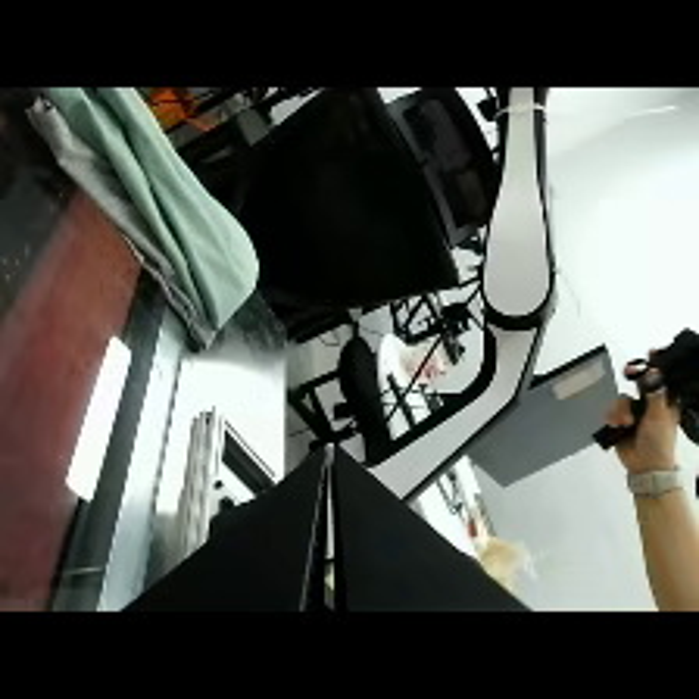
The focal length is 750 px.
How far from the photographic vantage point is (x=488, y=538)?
2049 mm

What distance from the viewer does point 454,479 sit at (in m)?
1.99

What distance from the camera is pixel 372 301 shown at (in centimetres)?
166.9

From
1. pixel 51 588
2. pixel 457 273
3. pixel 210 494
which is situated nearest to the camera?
pixel 51 588

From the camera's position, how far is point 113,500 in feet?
2.08

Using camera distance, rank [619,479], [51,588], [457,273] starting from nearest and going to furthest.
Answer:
[51,588], [457,273], [619,479]

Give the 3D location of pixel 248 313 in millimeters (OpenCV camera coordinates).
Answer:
(-114, -69, 1089)

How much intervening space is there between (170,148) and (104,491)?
1.416 ft

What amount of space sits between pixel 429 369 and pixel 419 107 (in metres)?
0.76

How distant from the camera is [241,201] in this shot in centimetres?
162.9

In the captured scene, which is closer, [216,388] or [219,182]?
[216,388]

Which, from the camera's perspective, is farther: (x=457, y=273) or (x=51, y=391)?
(x=457, y=273)

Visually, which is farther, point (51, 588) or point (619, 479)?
point (619, 479)

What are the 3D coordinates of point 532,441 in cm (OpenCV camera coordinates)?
(48.6, 19.1, 177.0)

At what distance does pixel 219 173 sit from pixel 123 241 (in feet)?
2.80

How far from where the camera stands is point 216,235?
89.9 centimetres

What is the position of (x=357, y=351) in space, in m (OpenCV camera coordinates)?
(0.119, -0.038, 2.876)

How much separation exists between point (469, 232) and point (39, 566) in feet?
4.09

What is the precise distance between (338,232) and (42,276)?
1.01 meters

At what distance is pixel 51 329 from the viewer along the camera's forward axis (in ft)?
2.11

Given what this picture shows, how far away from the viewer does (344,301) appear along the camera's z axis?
1.69 meters

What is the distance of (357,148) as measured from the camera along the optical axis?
151.4 centimetres

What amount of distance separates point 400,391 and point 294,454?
1.20 metres
